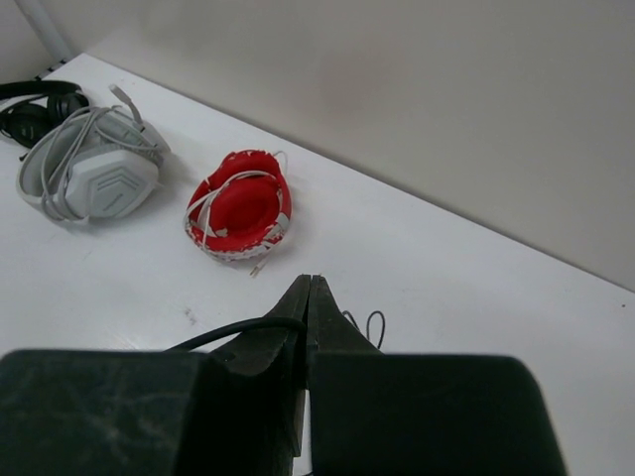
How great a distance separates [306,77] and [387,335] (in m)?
0.345

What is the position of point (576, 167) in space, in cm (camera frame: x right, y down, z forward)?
(26.2, -7.1, 40.3)

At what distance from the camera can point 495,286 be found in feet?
1.623

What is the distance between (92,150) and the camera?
1.607 feet

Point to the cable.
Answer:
[238, 329]

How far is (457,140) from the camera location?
0.459m

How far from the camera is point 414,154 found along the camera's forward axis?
20.25 inches

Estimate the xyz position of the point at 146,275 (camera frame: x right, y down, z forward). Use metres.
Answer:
(-0.232, 0.052, 0.501)

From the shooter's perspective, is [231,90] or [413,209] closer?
[413,209]

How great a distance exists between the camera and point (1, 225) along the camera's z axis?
0.540 m

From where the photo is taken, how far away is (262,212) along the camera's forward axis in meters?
0.500

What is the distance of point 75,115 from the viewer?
0.587m

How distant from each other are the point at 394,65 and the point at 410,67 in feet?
0.061

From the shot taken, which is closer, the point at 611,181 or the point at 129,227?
the point at 611,181

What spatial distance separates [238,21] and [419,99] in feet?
0.839

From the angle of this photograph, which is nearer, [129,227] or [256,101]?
[129,227]

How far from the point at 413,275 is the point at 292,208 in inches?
7.57

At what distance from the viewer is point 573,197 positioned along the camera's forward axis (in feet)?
1.418
